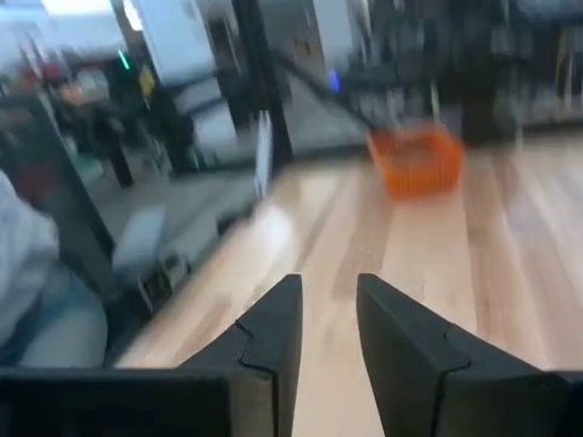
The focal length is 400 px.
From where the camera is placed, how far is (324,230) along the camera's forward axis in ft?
1.74

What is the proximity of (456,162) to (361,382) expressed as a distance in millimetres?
336

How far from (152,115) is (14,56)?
3.36 meters

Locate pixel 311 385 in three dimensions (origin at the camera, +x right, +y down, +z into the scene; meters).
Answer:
(0.015, 0.130, 0.307)

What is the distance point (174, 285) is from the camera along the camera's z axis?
1.548 feet

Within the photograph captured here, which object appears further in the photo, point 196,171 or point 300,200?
point 196,171

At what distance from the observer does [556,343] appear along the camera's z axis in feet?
0.94

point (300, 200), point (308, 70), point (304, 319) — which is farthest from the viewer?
point (308, 70)

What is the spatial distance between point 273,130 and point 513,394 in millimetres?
757

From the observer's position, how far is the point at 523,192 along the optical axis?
0.49 metres

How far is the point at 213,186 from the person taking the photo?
81.2cm

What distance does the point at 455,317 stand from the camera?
1.095 feet

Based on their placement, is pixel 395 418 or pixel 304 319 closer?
pixel 395 418

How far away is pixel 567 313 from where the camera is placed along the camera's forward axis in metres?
0.31

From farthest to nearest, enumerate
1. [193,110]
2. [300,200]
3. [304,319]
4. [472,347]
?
[193,110]
[300,200]
[304,319]
[472,347]

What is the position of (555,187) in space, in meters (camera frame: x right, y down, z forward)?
(0.326, -0.038, 0.485)

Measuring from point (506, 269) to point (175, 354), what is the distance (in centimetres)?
32.5

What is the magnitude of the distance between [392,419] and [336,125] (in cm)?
76.8

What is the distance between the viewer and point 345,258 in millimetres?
457

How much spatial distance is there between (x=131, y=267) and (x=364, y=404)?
0.29 meters

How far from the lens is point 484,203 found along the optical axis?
0.49 metres

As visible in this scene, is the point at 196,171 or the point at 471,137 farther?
the point at 196,171

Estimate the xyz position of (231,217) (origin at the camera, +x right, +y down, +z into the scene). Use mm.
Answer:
(-93, -1, 621)
